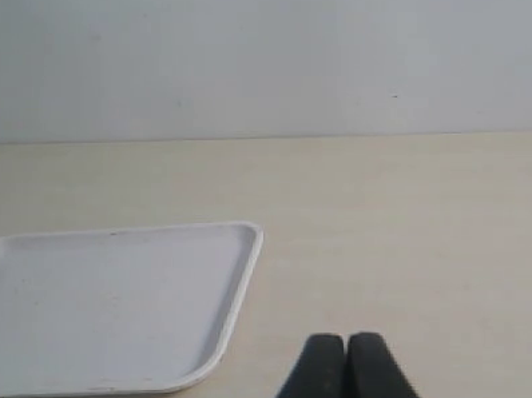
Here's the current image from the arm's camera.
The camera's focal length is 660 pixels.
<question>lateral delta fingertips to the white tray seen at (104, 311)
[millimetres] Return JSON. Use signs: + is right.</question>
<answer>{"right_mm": -169}</answer>
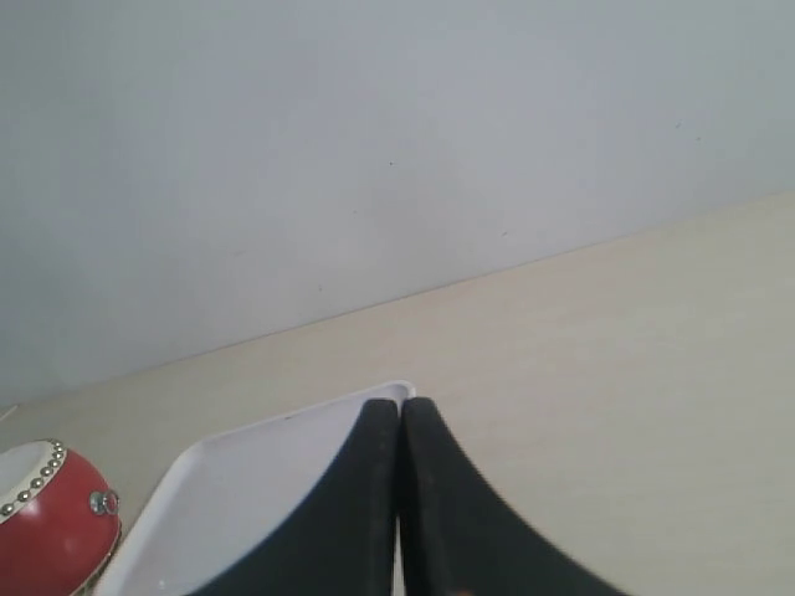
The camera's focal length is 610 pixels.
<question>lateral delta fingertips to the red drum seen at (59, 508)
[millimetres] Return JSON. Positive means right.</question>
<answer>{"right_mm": -250}</answer>
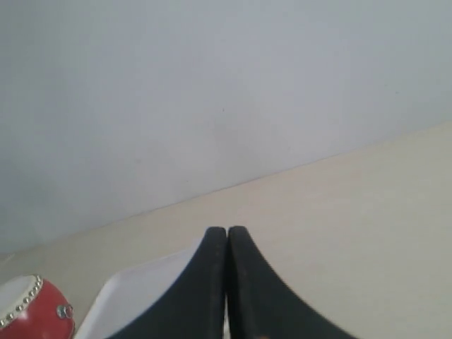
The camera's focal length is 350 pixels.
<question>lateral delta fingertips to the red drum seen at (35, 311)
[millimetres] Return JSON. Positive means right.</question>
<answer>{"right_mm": -237}</answer>
